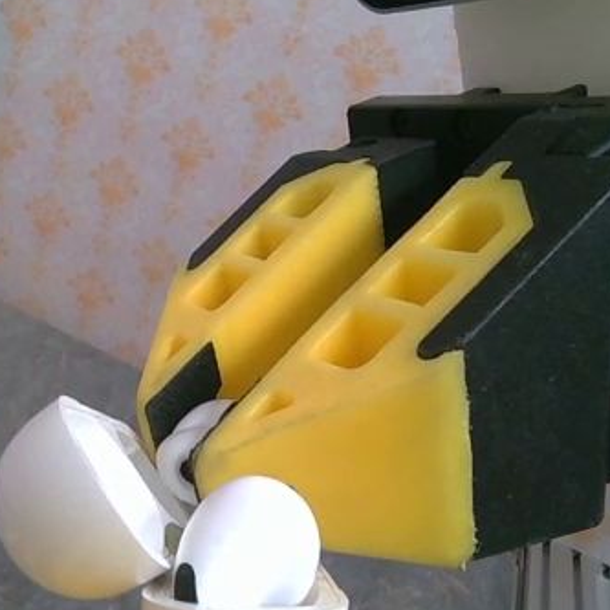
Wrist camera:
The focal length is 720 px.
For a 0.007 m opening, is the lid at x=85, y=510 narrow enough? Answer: No.
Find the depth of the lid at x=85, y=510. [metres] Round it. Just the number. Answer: 0.07
